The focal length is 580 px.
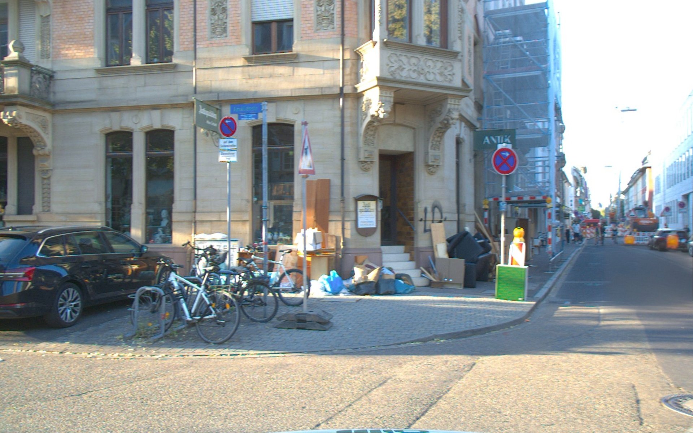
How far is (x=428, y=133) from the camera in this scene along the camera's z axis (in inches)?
584

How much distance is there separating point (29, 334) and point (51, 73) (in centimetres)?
985

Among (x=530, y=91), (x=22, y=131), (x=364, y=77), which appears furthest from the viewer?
(x=530, y=91)

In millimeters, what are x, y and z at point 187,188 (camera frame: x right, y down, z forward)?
(-4230, -587, 15006)

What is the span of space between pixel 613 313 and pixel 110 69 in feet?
43.5

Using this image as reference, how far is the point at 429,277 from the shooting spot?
1432cm

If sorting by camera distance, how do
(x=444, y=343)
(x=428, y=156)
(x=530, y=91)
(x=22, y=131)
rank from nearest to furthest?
(x=444, y=343) < (x=428, y=156) < (x=22, y=131) < (x=530, y=91)

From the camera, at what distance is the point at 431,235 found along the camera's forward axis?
1494cm

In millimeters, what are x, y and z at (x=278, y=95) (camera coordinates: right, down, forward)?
(-1798, -2736, 14210)

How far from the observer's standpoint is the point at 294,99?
561 inches

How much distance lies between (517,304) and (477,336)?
3324 millimetres

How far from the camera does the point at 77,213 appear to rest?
51.5 ft

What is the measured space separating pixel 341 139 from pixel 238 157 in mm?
3072

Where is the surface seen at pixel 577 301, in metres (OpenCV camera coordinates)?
(5.00, 1.87, 12.92)

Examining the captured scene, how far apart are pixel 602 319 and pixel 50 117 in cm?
1440

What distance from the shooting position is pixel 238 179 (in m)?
14.6

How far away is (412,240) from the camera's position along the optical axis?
15.1 m

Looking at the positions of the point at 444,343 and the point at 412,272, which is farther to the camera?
the point at 412,272

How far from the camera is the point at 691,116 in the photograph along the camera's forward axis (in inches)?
1938

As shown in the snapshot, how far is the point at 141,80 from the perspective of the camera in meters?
15.4

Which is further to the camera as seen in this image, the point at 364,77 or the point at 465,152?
the point at 465,152

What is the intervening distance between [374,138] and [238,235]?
408 centimetres

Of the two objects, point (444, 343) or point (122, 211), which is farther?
point (122, 211)
